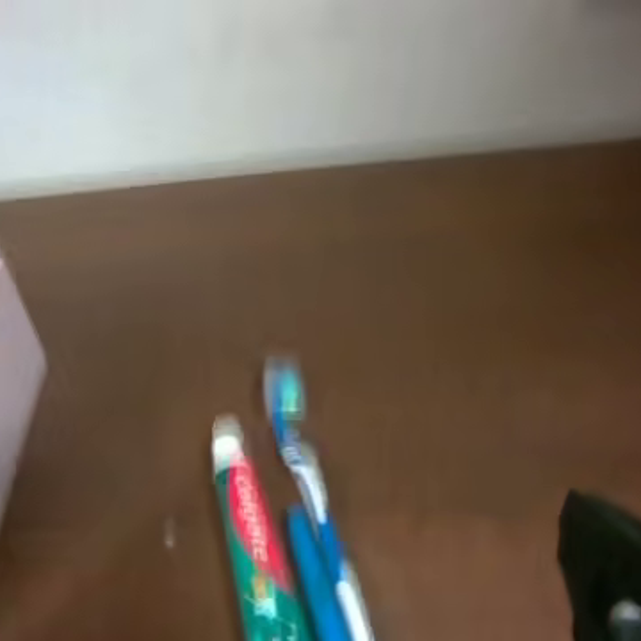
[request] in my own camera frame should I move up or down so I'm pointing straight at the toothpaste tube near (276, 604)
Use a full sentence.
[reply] Shift down, then it points at the toothpaste tube near (276, 604).
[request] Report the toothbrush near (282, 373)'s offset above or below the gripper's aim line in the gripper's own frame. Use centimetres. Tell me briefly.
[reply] Shift 11 cm down.
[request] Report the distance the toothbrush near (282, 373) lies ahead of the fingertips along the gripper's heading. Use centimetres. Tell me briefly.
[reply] Close to 25 cm.
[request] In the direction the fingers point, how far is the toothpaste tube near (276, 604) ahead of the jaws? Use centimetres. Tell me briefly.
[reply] It's 11 cm.
